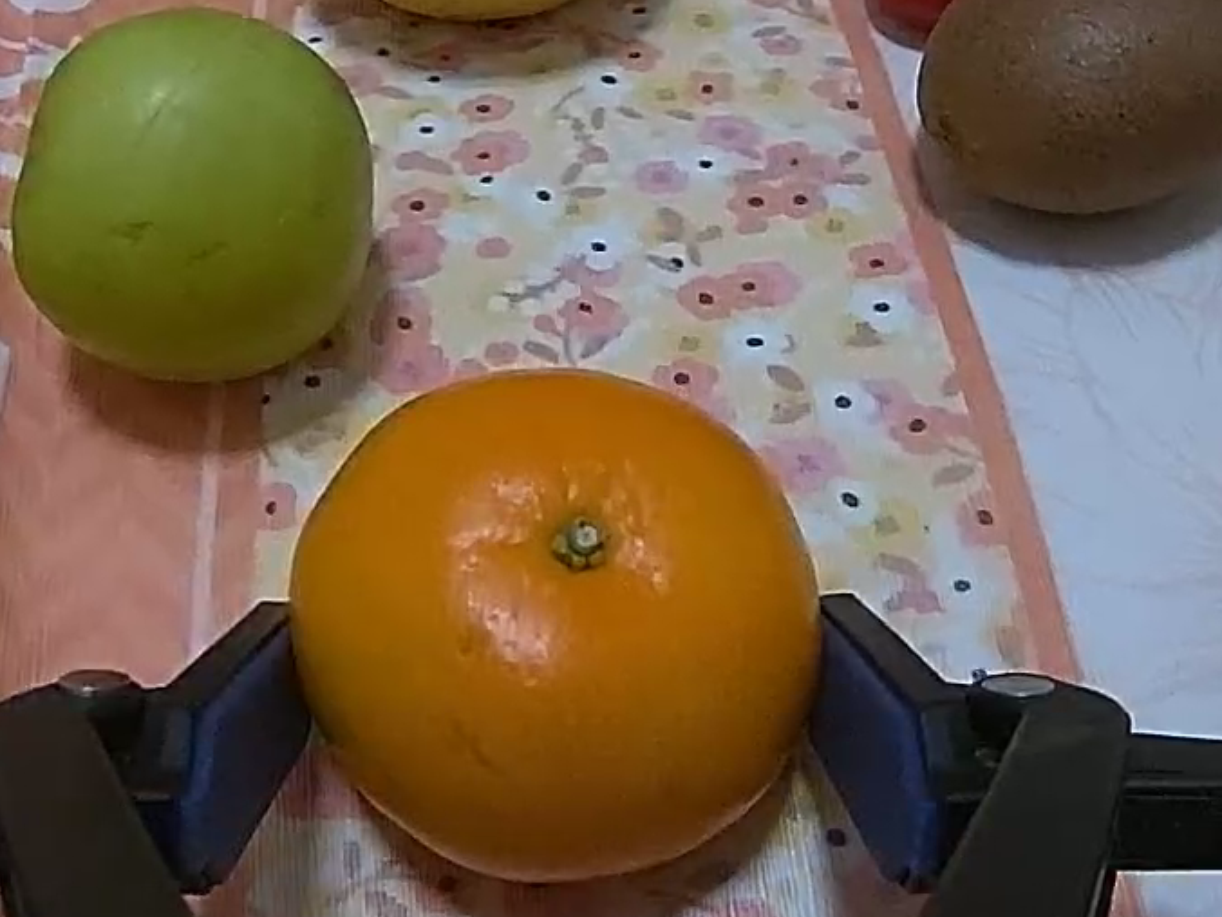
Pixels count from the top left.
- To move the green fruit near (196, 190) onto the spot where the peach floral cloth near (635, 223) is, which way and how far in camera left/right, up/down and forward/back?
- 5.8 centimeters right, 0.1 centimeters down and 4.9 centimeters forward
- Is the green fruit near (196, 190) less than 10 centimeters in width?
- yes
